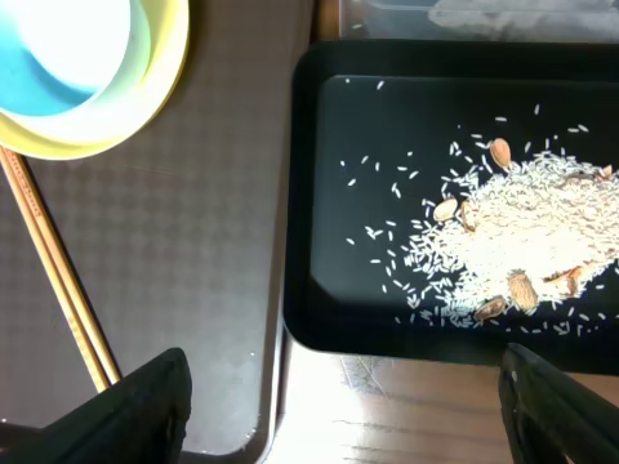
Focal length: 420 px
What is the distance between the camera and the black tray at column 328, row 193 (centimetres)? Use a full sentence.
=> The black tray at column 328, row 193 is at a depth of 28.7 centimetres.
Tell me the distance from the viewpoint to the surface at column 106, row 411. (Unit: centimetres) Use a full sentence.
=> The depth of the surface at column 106, row 411 is 7.2 centimetres.
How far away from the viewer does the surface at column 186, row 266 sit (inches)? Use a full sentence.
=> The surface at column 186, row 266 appears at a camera distance of 12.1 inches.
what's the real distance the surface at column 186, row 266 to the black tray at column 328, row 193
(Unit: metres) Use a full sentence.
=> The straight-line distance between the surface at column 186, row 266 and the black tray at column 328, row 193 is 0.115 metres.
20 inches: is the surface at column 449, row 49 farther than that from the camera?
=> no
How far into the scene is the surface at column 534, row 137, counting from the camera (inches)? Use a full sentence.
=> The distance from the camera to the surface at column 534, row 137 is 10.3 inches.
